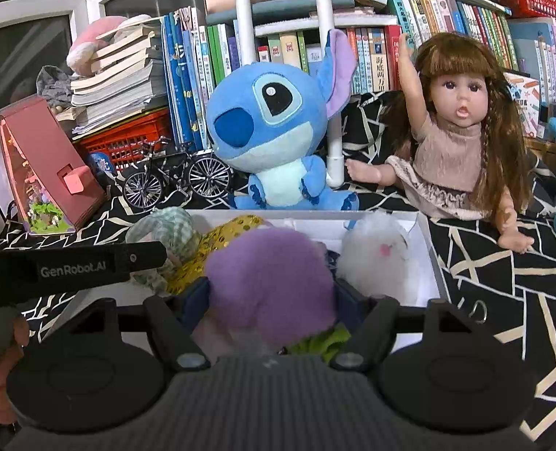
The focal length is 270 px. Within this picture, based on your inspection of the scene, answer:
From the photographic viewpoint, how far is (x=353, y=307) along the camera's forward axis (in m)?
0.114

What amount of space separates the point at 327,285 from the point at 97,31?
0.603 metres

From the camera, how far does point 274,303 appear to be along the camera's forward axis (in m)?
0.139

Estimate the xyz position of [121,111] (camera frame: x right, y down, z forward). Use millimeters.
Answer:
(-247, -179, 350)

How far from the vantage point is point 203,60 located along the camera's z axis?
0.341 m

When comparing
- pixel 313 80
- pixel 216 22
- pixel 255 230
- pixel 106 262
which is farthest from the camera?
pixel 216 22

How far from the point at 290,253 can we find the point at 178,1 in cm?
78.1

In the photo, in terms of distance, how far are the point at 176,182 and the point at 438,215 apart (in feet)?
1.222

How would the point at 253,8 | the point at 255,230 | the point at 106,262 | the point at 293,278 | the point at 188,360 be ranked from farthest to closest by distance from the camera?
the point at 253,8
the point at 255,230
the point at 293,278
the point at 106,262
the point at 188,360

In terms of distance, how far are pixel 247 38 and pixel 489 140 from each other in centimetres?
33.3

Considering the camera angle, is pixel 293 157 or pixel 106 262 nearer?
pixel 106 262

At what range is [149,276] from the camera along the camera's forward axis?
0.169 meters

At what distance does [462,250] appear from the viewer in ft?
0.779

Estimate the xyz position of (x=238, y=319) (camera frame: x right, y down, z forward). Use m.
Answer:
(-0.020, 0.050, 0.136)

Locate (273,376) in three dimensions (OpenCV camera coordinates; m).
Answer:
(-0.001, 0.035, 0.056)

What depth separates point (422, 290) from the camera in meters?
0.188

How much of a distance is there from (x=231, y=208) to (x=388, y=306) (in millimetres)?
267

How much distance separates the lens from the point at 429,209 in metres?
0.292

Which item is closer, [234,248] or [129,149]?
[234,248]

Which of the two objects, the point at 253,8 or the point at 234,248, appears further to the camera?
the point at 253,8

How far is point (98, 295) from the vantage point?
0.722 feet

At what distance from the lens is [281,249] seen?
6.03 inches

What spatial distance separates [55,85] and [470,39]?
2.663ft
